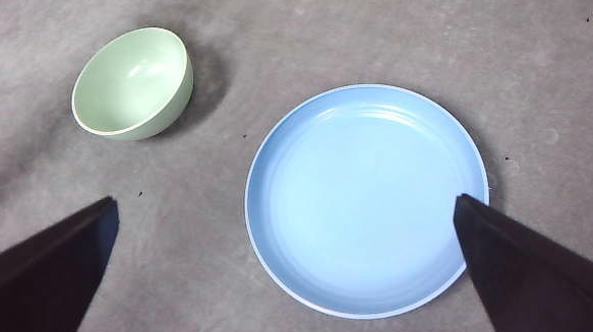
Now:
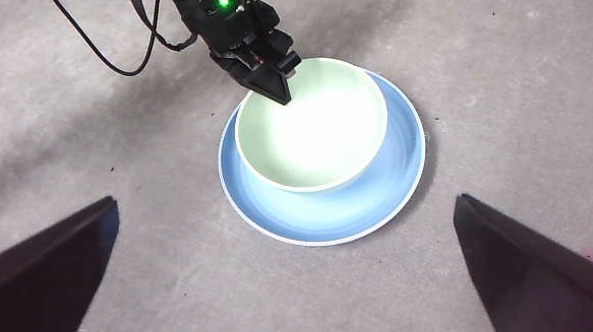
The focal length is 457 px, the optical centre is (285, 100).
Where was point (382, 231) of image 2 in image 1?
[431, 300]
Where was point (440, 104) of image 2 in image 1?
[512, 139]
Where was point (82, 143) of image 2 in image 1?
[113, 162]
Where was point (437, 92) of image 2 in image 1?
[509, 123]
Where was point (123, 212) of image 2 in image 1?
[148, 244]
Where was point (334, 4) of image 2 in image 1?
[387, 5]
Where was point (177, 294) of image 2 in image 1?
out of view
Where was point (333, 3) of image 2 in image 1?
[386, 3]
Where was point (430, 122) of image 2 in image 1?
[498, 162]
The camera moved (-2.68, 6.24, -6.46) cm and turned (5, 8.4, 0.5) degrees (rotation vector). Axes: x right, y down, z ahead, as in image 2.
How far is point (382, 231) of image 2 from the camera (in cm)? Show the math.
In image 1: (431, 300)
Lens distortion: small
Corrected for the turn = (431, 300) rotated by (-5, -8.4, -0.5) degrees = (366, 340)
Parallax in y = 340 - 231 = 109 px
Pixels from centre = 340 - 100 = 240 px
Depth = (focal length × move down - pixels from centre × move ahead) / parallax = (457 × 6.24 - 240 × (-6.46)) / 109 = (2851.68 - (-1550.4)) / 109 = 4402.08 / 109 = 40.4 cm
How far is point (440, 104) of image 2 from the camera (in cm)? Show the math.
In image 1: (512, 139)
Lens distortion: small
Corrected for the turn = (512, 139) rotated by (-5, -8.4, -0.5) degrees = (436, 175)
Parallax in y = 175 - 104 = 71 px
Pixels from centre = 175 - 100 = 75 px
Depth = (focal length × move down - pixels from centre × move ahead) / parallax = (457 × 6.24 - 75 × (-6.46)) / 71 = (2851.68 - (-484.5)) / 71 = 3336.18 / 71 = 47.0 cm
